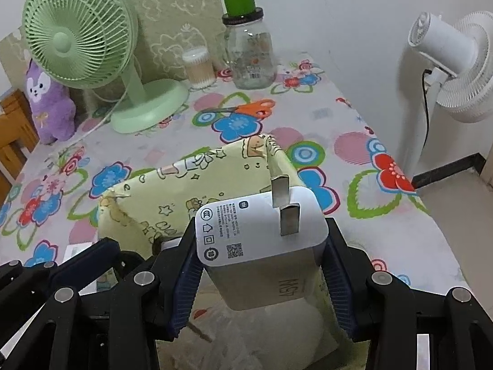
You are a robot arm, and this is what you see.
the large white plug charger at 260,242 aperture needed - 4 centimetres
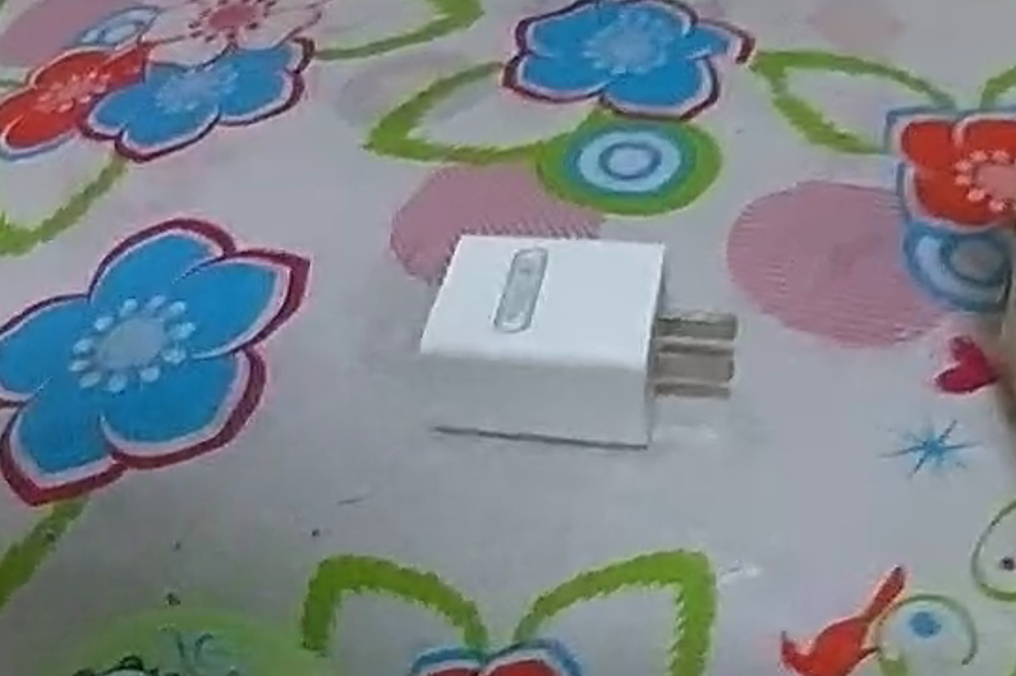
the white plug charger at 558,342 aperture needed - 4 centimetres
